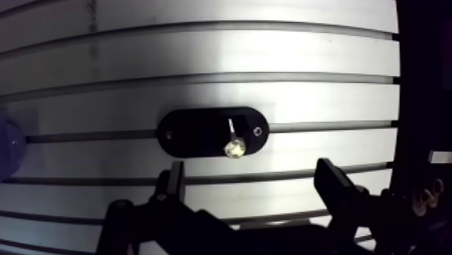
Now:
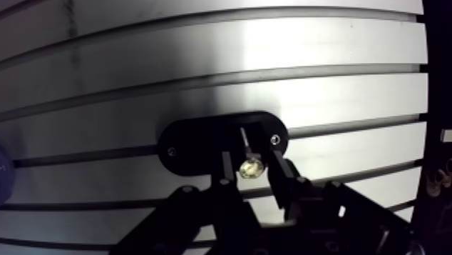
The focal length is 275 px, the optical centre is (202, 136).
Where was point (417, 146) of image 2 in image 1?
[388, 149]
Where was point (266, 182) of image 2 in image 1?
[249, 170]
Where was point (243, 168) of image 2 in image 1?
[228, 148]
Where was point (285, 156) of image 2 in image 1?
[265, 146]
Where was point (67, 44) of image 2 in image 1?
[87, 38]
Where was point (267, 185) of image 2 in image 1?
[248, 171]
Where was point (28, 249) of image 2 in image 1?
[27, 222]
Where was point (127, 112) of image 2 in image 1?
[134, 99]
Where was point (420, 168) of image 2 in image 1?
[391, 170]
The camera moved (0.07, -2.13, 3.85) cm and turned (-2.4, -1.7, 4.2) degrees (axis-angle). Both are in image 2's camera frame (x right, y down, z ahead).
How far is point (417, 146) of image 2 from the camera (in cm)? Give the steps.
Match in image 1: (388, 149)
Lens distortion: too large to triangulate
Depth ≈ 22.0 cm
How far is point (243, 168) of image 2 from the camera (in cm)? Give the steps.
Match in image 1: (228, 148)
Lens distortion: small
With the camera's turn undone = (228, 148) rotated by (2.4, 1.7, -4.2) degrees = (237, 134)
Parallax in y = 134 - 168 = -34 px
Pixels from centre = 134 - 136 = -2 px
Depth = (focal length * move down - pixels from centre * move ahead) / parallax = (275 * (-2.13) - (-2) * 3.85) / (-34) = (-585.75 - (-7.7)) / (-34) = -578.05 / (-34) = 17.0 cm
